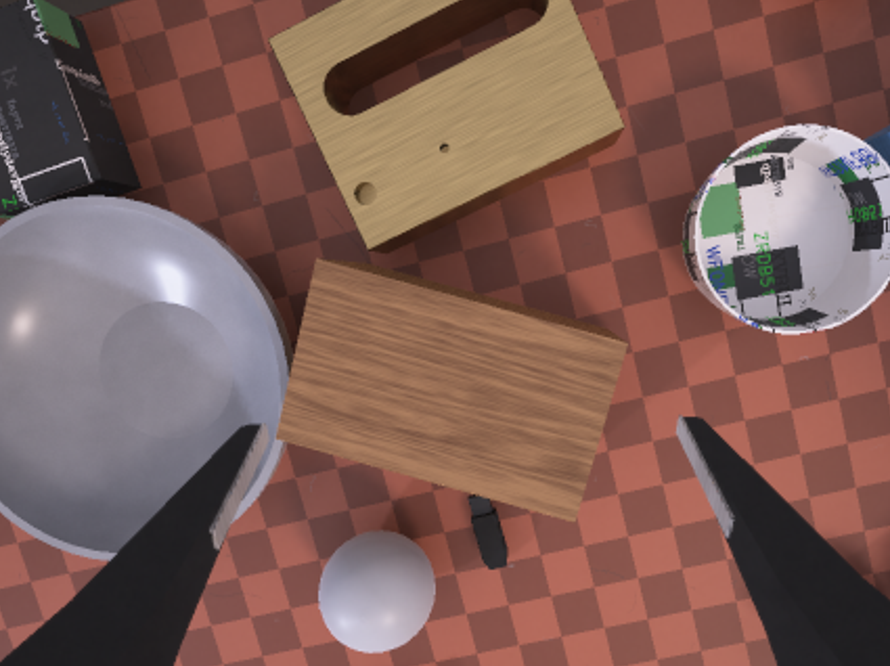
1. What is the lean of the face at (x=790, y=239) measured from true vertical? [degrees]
approx. 90°
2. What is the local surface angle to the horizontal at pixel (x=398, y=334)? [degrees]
approx. 0°
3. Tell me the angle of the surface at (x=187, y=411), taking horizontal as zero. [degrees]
approx. 0°
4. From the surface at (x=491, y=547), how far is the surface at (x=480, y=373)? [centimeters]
approx. 11.9 cm
